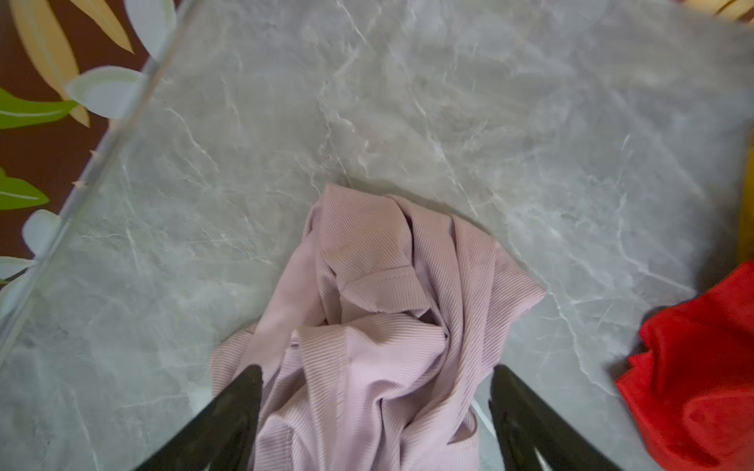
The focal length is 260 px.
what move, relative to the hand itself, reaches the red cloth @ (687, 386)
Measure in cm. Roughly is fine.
Approximately 24 cm to the right, 10 cm down and 7 cm forward.
